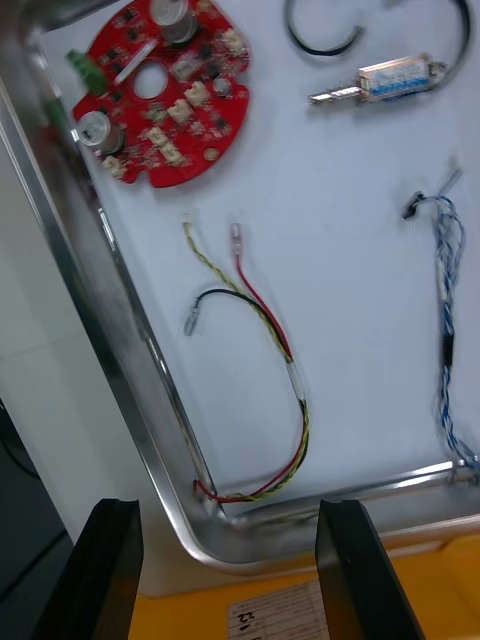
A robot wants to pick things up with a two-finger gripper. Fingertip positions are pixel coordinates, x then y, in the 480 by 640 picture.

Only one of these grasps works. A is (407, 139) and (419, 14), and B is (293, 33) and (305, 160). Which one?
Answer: A

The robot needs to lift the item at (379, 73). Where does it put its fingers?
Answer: [[390, 37], [394, 125]]

